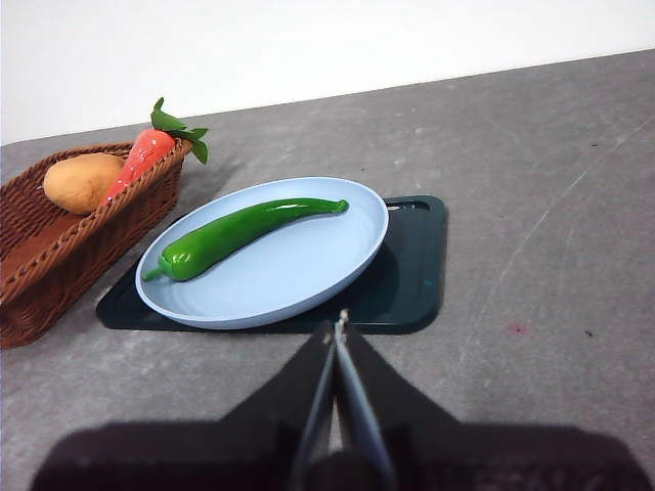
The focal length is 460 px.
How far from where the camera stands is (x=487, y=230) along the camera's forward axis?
35.7cm

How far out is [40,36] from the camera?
74.2 centimetres

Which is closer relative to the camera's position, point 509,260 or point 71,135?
point 509,260

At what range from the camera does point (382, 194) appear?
43.9 centimetres

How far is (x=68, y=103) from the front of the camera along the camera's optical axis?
80.3 cm

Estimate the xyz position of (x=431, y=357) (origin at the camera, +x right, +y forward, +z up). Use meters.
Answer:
(0.055, 0.267, -0.066)

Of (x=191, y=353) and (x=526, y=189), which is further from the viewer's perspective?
(x=526, y=189)

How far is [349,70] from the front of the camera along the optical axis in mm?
696

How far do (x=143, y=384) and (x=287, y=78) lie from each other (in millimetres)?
550

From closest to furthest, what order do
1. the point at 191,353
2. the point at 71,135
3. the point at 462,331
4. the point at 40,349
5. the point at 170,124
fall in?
1. the point at 462,331
2. the point at 191,353
3. the point at 40,349
4. the point at 170,124
5. the point at 71,135

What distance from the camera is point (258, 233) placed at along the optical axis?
1.311 ft

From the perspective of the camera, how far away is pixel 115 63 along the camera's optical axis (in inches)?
29.55

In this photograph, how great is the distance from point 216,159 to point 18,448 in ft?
1.35

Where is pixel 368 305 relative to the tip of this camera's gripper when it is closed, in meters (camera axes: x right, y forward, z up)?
(0.022, 0.176, -0.015)

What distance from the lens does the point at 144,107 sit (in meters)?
0.79

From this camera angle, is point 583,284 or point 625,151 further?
point 625,151

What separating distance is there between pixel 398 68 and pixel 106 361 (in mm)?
557

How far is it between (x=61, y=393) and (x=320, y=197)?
244 mm

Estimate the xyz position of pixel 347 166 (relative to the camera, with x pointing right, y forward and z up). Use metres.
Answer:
(0.013, 0.508, 0.086)

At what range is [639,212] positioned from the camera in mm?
337

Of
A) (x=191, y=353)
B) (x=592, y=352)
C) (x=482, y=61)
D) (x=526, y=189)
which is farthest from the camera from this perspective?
(x=482, y=61)

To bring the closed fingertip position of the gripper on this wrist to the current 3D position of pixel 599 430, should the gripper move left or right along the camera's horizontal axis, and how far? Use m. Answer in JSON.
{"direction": "right", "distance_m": 0.122}

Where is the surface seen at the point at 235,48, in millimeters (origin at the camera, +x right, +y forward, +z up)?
(-152, 706, 298)

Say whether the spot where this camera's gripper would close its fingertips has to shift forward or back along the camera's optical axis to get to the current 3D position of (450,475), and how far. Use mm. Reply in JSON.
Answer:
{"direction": "back", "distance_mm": 81}

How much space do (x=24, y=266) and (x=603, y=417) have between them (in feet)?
1.19

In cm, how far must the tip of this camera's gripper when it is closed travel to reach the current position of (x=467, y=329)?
16.8

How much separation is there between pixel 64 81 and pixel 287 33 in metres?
0.40
